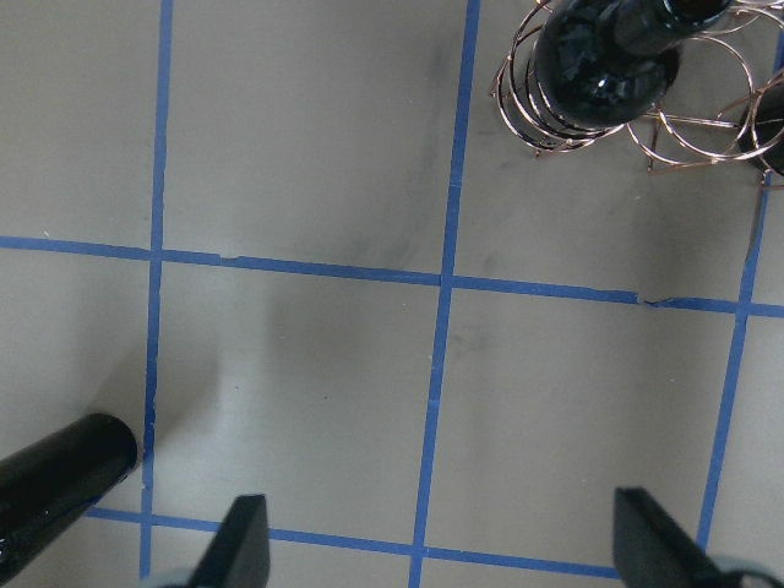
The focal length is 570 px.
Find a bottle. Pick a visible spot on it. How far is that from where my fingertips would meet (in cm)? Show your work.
Where the fingertips would meet: pixel (437, 503), depth ≈ 16.0 cm
Bottle: pixel (58, 477), depth ≈ 39.8 cm
Forward = object depth − fingertip depth = 39.8 − 16.0 = 23.8 cm
Right of the fingertips ≈ -25.2 cm
Down from the fingertips ≈ 7.2 cm
Straight-line distance = √(forward² + right² + down²) = √(23.8² + (-25.2)² + 7.2²) = 35.4 cm
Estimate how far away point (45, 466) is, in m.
0.397
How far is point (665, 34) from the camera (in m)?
0.220
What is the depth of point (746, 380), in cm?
45.8
